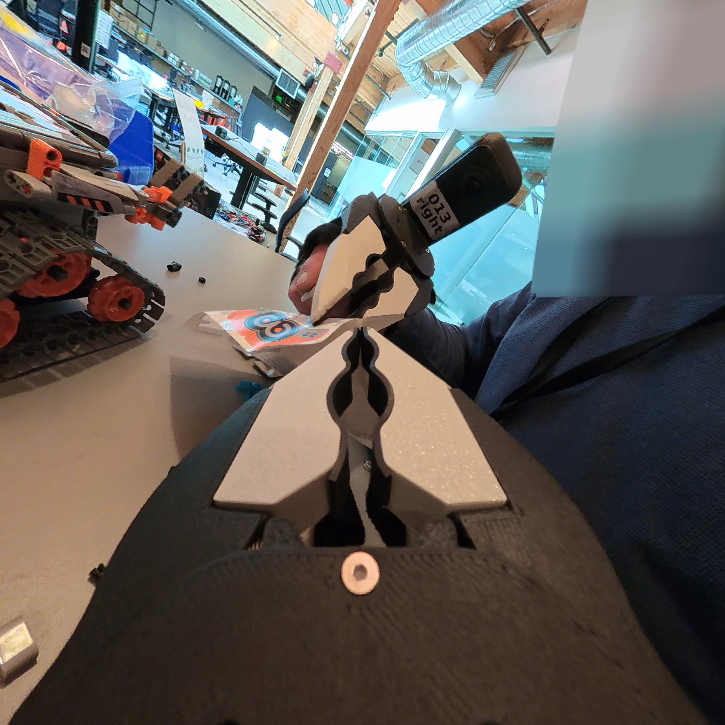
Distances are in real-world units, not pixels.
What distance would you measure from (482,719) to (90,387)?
23.9 centimetres

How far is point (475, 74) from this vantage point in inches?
132.26

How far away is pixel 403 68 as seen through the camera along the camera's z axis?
3.58 meters

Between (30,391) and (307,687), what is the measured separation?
22.0cm

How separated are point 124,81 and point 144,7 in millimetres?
7479

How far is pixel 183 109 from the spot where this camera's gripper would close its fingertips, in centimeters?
220.3

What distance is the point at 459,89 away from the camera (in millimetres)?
3841

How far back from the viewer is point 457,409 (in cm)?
8.7

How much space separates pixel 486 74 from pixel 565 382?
15.054 ft

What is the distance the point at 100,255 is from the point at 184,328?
0.10m

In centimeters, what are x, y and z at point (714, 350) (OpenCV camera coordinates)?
(22.6, -0.8, 19.5)

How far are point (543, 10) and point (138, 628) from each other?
4.51 meters

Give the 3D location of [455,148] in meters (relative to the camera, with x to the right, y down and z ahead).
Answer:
(1.229, -2.832, 4.033)

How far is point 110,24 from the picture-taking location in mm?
3595

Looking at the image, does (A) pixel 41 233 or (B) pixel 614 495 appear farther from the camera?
(B) pixel 614 495

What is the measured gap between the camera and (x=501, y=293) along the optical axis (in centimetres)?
275.9

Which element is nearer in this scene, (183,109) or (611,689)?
(611,689)

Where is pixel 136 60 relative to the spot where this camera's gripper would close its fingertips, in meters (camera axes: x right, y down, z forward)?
(-3.277, -4.349, 4.251)

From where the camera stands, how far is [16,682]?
0.10m

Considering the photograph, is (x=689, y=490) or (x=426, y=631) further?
(x=689, y=490)

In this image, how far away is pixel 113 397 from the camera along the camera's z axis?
19.1cm

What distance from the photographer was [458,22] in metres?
2.31

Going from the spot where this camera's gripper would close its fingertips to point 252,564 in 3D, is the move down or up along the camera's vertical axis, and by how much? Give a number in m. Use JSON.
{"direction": "down", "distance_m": 0.049}

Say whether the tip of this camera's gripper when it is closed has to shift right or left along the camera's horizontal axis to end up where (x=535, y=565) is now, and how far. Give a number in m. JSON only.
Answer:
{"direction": "right", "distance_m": 0.030}

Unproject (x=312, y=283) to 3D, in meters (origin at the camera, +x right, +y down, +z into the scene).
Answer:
(-0.034, -0.053, 0.204)

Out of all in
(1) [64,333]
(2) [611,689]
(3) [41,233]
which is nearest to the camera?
(2) [611,689]

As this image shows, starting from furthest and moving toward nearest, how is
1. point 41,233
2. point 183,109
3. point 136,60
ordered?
point 136,60 → point 183,109 → point 41,233
